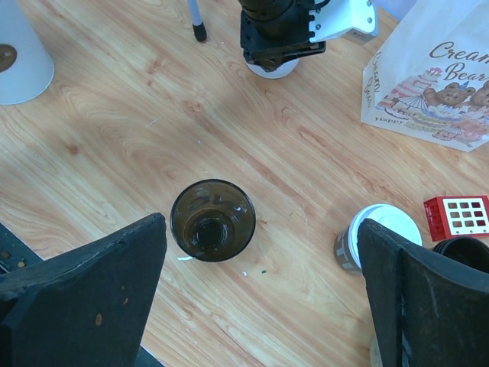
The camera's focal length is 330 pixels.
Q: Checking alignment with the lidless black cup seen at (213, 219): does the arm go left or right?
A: Left
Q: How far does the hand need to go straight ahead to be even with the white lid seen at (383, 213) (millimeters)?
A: 134 mm
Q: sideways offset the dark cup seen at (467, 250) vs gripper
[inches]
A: Right 9.6 in
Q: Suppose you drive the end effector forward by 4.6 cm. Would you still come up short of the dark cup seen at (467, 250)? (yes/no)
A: Yes
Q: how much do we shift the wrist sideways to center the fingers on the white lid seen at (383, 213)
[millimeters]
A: Right 133 mm
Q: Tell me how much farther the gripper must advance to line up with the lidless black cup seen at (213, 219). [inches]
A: 6.1 in
